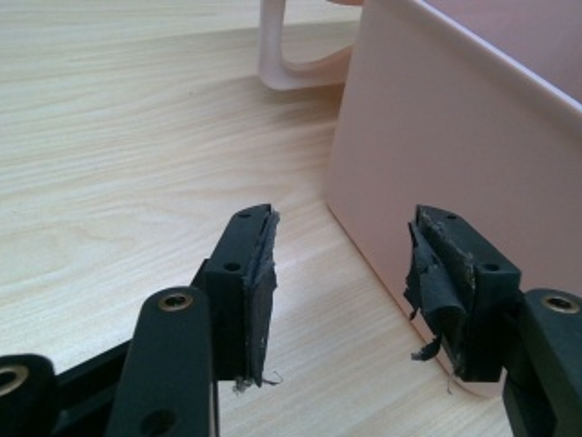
> Given 0.5m, is pixel 62,84 nearer the camera than that?
Yes
> How much distance lies between pixel 468,315 and pixel 62,84, point to point?
approx 0.312m
> please estimate depth for pixel 295,182
Roughly 0.250m from the viewpoint.
> Estimate depth: pixel 186,117.
It's roughly 0.281m from the lens.
> Pixel 186,117 to pixel 53,230, how far?
It's about 0.118m.
> Which one is more distant from the lens: pixel 53,230 or pixel 441,394?
Pixel 53,230 is the farther one.
